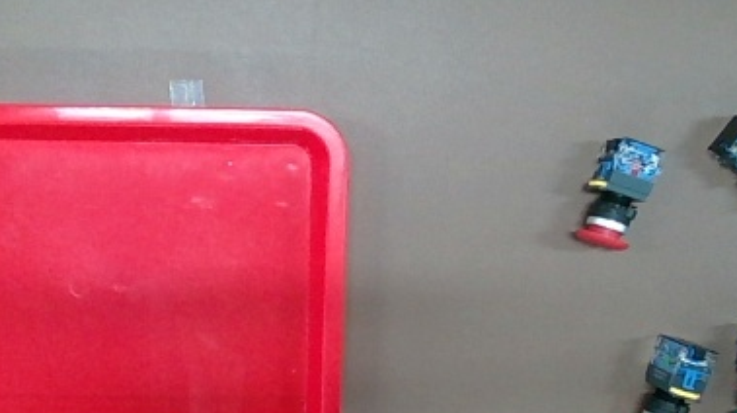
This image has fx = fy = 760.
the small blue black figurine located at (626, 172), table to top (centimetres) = 2.8
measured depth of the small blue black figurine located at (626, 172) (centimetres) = 54.0
